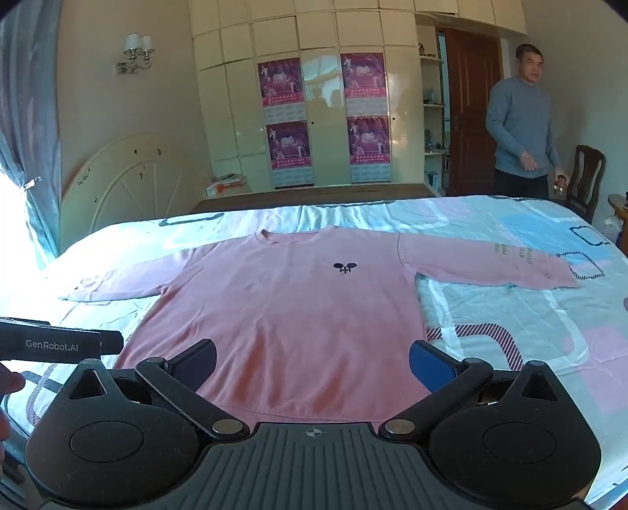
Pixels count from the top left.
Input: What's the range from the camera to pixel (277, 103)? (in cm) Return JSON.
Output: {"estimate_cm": 239.1}
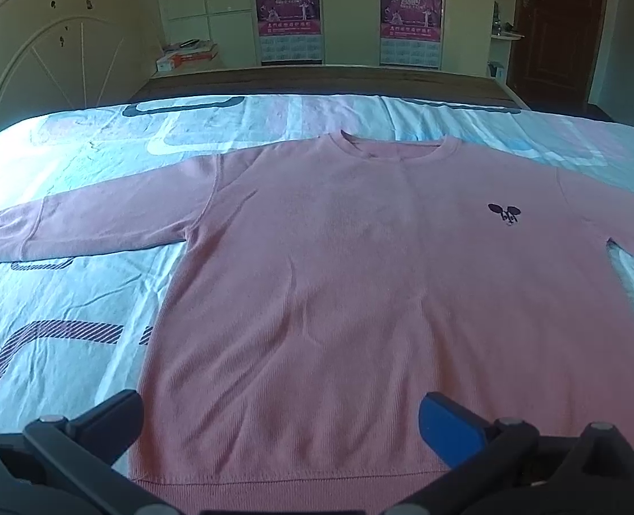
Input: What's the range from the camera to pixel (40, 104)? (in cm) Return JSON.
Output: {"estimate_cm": 120.0}
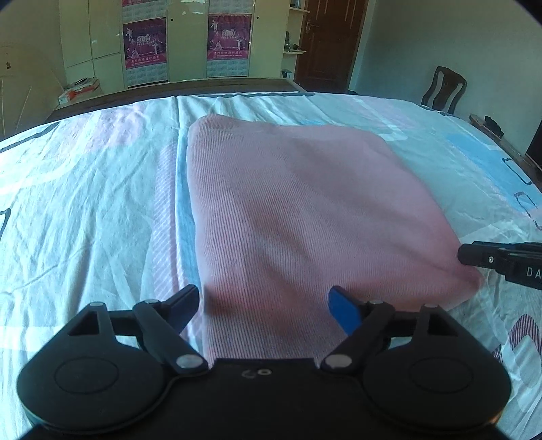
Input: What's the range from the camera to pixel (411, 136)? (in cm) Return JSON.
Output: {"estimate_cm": 40.8}
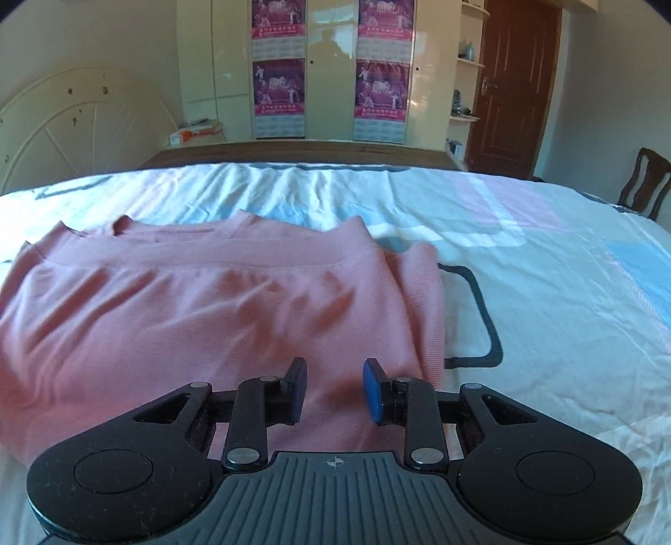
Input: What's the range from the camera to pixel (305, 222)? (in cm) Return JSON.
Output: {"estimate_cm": 32.3}
